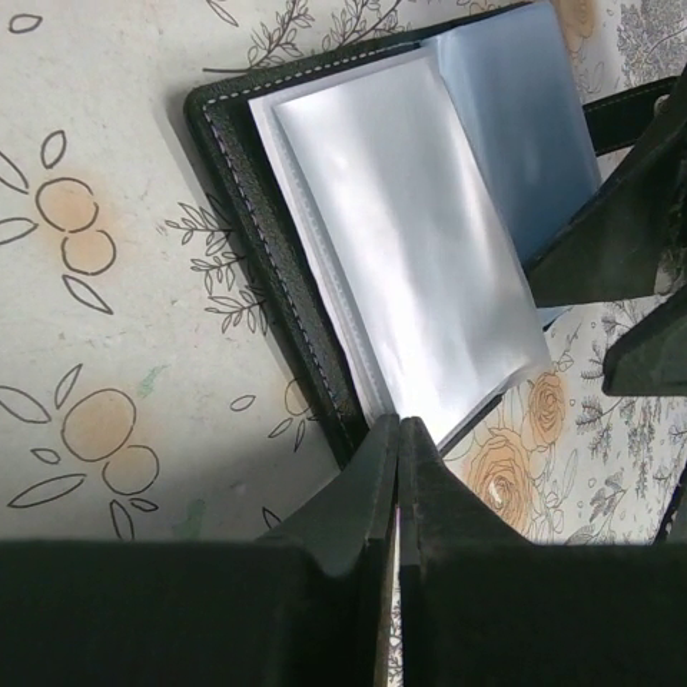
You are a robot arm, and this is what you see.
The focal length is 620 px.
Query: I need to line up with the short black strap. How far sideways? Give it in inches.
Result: 3.2 inches to the right
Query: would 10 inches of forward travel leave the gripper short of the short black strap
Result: Nope
